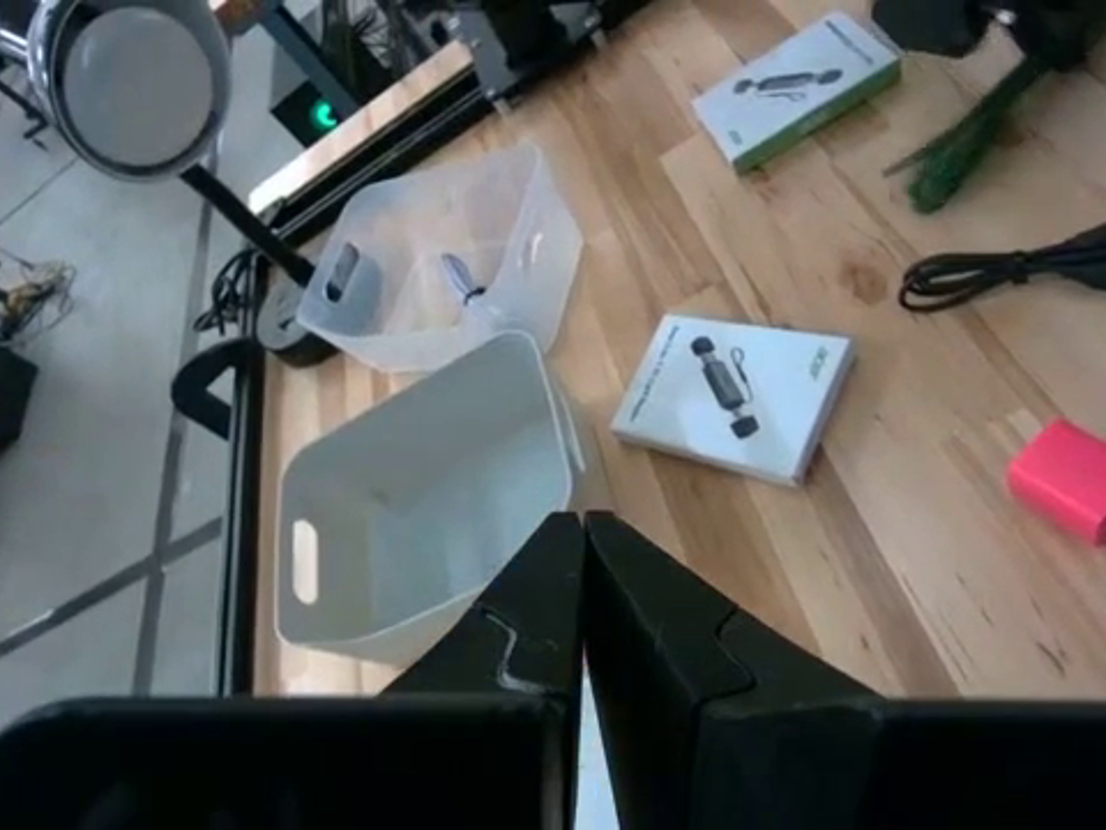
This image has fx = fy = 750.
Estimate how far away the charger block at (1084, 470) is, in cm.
29.4
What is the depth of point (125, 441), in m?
2.688
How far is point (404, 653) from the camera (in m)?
0.441
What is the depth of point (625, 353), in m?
0.489
